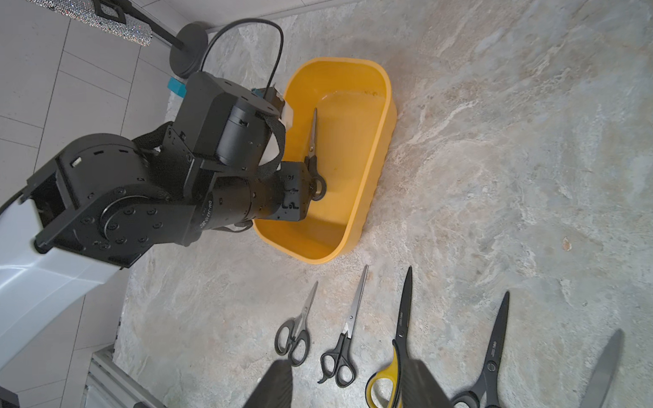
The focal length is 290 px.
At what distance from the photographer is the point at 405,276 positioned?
363 mm

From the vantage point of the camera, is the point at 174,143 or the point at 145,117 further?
the point at 145,117

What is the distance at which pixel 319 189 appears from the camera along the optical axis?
42.2 cm

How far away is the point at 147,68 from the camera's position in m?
0.759

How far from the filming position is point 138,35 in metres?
0.592

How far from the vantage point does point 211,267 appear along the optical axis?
1.844 feet

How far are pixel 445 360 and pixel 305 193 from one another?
25.4 centimetres

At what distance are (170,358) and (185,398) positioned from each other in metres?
0.079

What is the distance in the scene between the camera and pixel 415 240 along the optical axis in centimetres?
36.3

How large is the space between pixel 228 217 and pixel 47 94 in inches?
24.22

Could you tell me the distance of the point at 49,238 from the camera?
0.195 metres

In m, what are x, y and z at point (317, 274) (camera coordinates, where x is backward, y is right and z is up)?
(-0.435, -0.013, -0.100)

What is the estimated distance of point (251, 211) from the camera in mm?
327

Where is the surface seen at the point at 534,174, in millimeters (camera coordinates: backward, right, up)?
(-303, 232, 31)

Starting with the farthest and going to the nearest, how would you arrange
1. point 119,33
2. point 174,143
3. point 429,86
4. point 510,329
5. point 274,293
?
point 119,33, point 274,293, point 429,86, point 510,329, point 174,143

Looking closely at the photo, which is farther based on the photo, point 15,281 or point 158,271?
point 158,271

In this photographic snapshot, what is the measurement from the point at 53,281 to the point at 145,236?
0.060 metres

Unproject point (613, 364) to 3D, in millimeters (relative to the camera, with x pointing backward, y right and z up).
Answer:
(-246, 269, -139)

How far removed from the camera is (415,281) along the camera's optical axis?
355 mm

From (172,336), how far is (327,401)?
367 mm

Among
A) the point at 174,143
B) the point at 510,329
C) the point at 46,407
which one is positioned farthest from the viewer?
the point at 46,407

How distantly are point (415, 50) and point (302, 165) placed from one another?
22.4 cm
